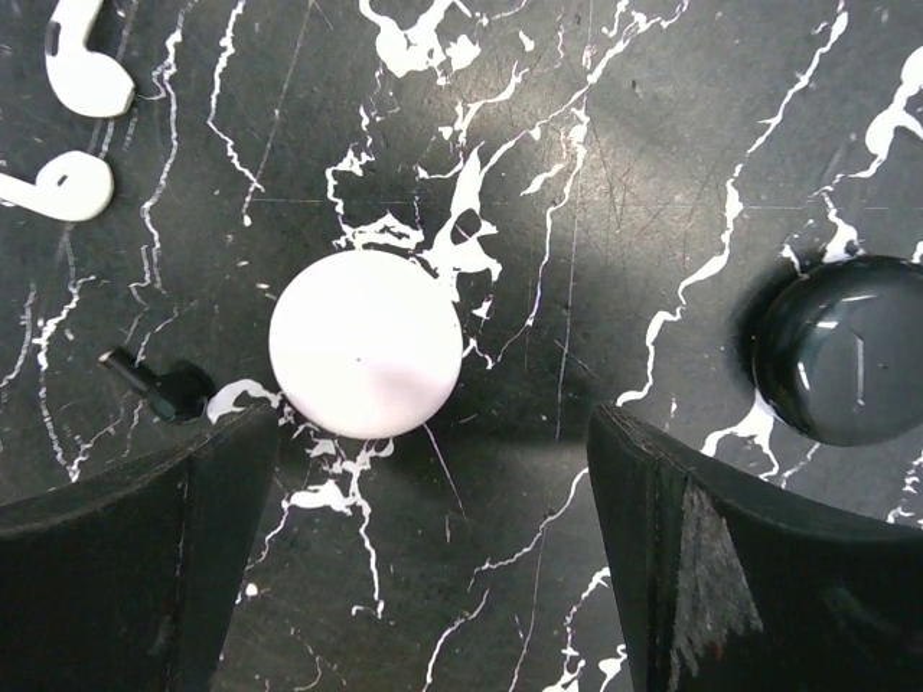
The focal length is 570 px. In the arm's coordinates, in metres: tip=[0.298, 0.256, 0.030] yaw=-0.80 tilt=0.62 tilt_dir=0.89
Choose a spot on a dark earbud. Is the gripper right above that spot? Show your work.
Dark earbud: pixel (178, 395)
Where the gripper would land: (432, 412)
Offset right in the image: about -0.071 m
Offset up in the image: about 0.002 m
Image right, in the arm's axes = (cos(yaw), sin(yaw)) = (cos(-0.80), sin(-0.80)) = (0.697, -0.717)
Image up, in the arm's axes = (-sin(yaw), cos(yaw)) = (0.717, 0.697)
Move = offset right * image right + offset up * image up = -0.071 * (0.697, -0.717) + 0.002 * (0.717, 0.697) = (-0.048, 0.052) m
Goal = tip + move = (0.298, 0.256) + (-0.048, 0.052) = (0.250, 0.308) m
Length of the move = sqrt((-0.048)^2 + 0.052^2) = 0.071 m
Lined up (within 0.02 m)? 0.071 >= 0.02, so no
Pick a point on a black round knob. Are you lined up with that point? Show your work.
Black round knob: pixel (838, 346)
Where the gripper would land: (432, 412)
Offset right in the image: about 0.098 m
Offset up in the image: about 0.022 m
Image right, in the arm's axes = (cos(yaw), sin(yaw)) = (cos(-0.80), sin(-0.80)) = (0.697, -0.717)
Image up, in the arm's axes = (-sin(yaw), cos(yaw)) = (0.717, 0.697)
Move = offset right * image right + offset up * image up = 0.098 * (0.697, -0.717) + 0.022 * (0.717, 0.697) = (0.084, -0.055) m
Goal = tip + move = (0.298, 0.256) + (0.084, -0.055) = (0.382, 0.201) m
Length of the move = sqrt(0.084^2 + (-0.055)^2) = 0.100 m
Lined up (within 0.02 m)? 0.100 >= 0.02, so no
